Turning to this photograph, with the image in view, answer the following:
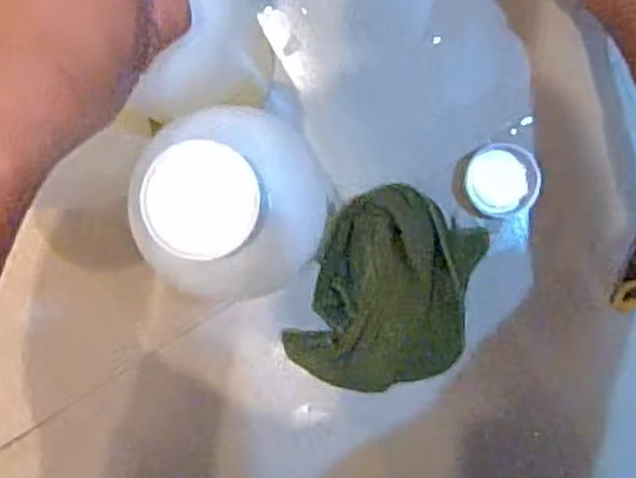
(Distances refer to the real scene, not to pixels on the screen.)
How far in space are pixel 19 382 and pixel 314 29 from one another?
1.043 ft

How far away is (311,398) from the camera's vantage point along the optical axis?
0.524 meters

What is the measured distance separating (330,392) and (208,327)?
9.5 cm

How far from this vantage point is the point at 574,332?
0.529 meters

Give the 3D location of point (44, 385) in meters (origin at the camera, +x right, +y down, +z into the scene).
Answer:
(-0.190, 0.102, 0.539)

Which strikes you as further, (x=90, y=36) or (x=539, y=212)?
(x=539, y=212)

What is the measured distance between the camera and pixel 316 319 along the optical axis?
20.43 inches

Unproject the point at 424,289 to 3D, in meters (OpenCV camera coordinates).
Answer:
(0.071, 0.033, 0.503)

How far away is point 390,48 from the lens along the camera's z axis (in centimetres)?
52.9

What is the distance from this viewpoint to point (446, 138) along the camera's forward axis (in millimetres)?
523

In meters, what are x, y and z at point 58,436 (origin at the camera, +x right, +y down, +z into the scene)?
(-0.181, 0.138, 0.541)

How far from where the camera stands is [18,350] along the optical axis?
53.6 cm

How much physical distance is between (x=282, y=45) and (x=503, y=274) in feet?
0.712

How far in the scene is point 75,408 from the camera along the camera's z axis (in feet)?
1.775

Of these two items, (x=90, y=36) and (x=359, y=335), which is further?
(x=359, y=335)

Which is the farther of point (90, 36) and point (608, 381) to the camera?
point (608, 381)

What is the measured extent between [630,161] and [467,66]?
0.128 m

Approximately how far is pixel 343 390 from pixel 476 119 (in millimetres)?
207

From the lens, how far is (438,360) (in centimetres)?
51.3

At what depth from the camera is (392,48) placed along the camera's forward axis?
0.529 meters

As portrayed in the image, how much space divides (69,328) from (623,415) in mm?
387
